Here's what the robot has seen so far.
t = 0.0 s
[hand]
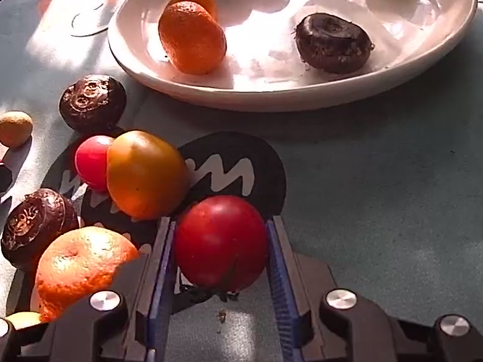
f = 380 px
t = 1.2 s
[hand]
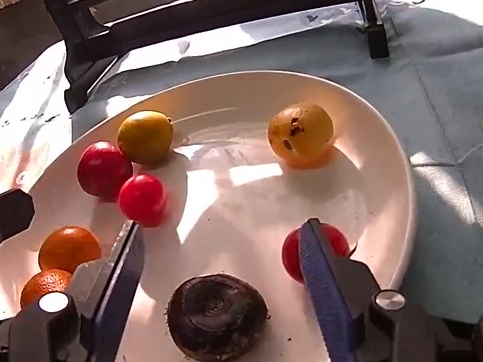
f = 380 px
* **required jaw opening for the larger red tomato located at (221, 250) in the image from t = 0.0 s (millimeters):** 28
